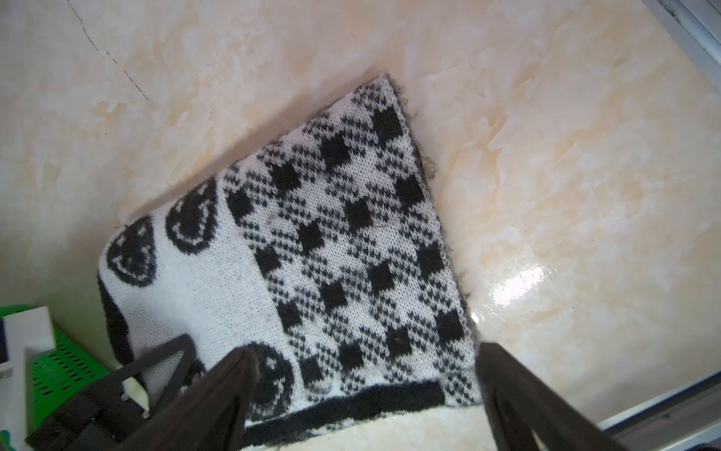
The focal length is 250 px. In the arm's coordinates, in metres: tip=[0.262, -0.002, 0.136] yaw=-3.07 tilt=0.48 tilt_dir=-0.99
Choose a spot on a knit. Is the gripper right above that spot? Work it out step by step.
Knit: at (294, 262)
Spot straight below the gripper: (393, 290)
Offset right in the picture ≈ -0.076 m
Offset up in the picture ≈ 0.017 m
Picture right, in the arm's axes = (cos(yaw), sin(yaw)) = (cos(-3.07), sin(-3.07)) = (-0.997, -0.072)
Picture up, in the arm's axes = (-sin(yaw), cos(yaw)) = (0.072, -0.997)
Move = offset right · picture right + offset up · picture up = -0.076 · (-0.997, -0.072) + 0.017 · (0.072, -0.997) = (0.077, -0.011) m
New position = tip + move = (0.262, -0.002) + (0.077, -0.011) = (0.339, -0.013) m
Distance to move = √(0.077² + (-0.011)²) = 0.078 m
Lined up (within 0.02 m)? 0.078 ≥ 0.02, so no
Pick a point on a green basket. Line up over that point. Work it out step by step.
Green basket: at (64, 370)
Spot straight below the gripper: (393, 290)
Offset right in the picture ≈ -0.357 m
Offset up in the picture ≈ -0.109 m
Picture right, in the arm's axes = (cos(yaw), sin(yaw)) = (cos(-3.07), sin(-3.07)) = (-0.997, -0.072)
Picture up, in the arm's axes = (-sin(yaw), cos(yaw)) = (0.072, -0.997)
Move = offset right · picture right + offset up · picture up = -0.357 · (-0.997, -0.072) + (-0.109) · (0.072, -0.997) = (0.348, 0.134) m
New position = tip + move = (0.262, -0.002) + (0.348, 0.134) = (0.610, 0.132) m
Distance to move = √(0.348² + 0.134²) = 0.373 m
Lined up before the move (within 0.02 m)? 0.373 ≥ 0.02, so no
